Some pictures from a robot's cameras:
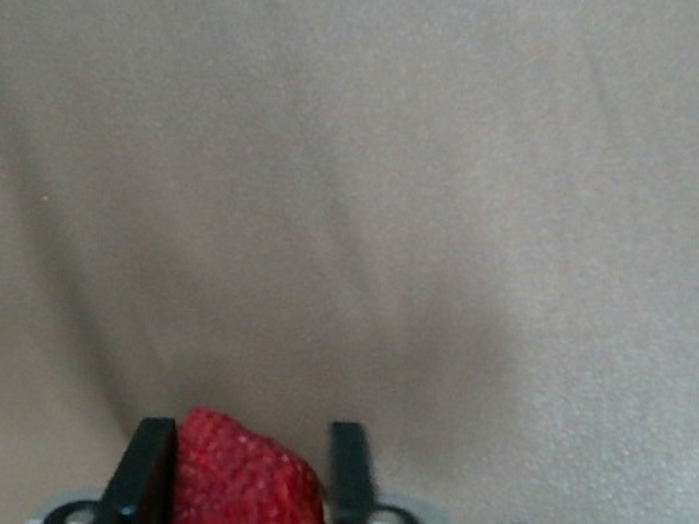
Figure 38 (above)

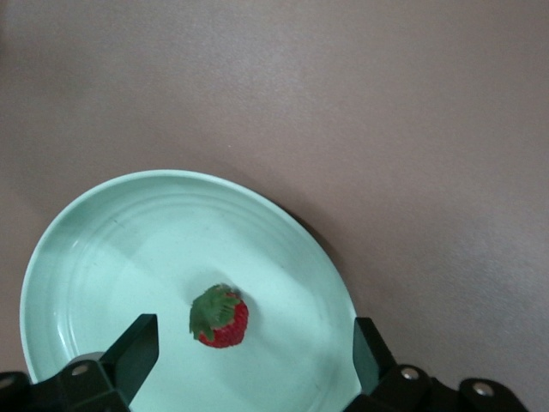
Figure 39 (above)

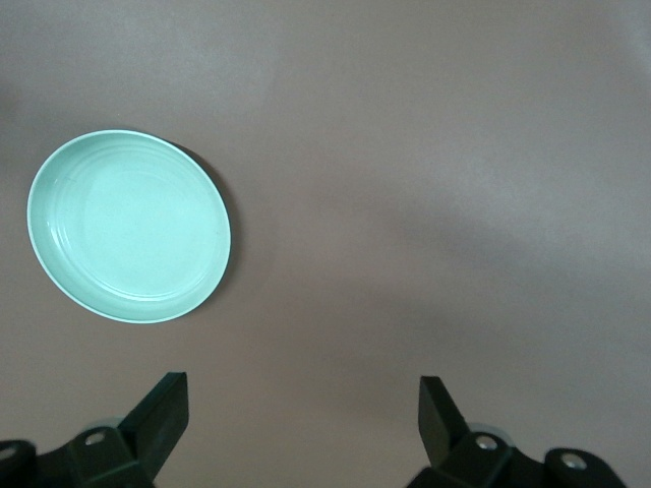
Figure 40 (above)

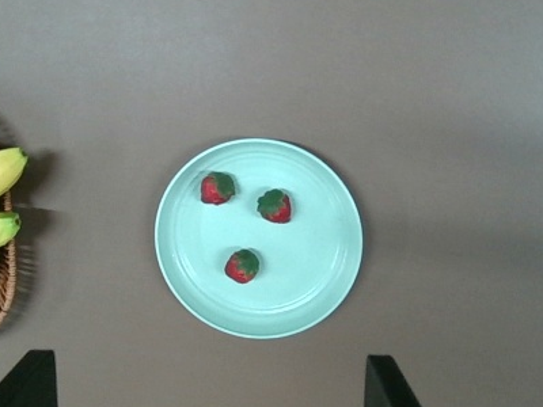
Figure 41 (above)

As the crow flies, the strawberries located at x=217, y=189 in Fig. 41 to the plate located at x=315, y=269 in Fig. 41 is 12.8 cm.
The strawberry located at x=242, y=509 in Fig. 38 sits 13.9 cm from the camera.
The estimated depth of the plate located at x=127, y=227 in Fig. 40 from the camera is 41.2 cm.
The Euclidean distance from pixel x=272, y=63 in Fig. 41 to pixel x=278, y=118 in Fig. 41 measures 5.2 cm.
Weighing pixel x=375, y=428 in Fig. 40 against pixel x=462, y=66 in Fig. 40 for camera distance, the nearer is pixel x=462, y=66 in Fig. 40.
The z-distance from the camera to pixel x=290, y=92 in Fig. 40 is 38.4 cm.
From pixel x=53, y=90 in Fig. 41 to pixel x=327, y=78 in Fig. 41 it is 27.0 cm.
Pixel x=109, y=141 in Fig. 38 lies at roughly 15.5 cm from the camera.
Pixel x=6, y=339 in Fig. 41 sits 57.9 cm from the camera.
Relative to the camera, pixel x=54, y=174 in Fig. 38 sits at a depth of 15.7 cm.
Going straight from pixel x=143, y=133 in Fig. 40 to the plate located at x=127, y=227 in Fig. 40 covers 10.5 cm.
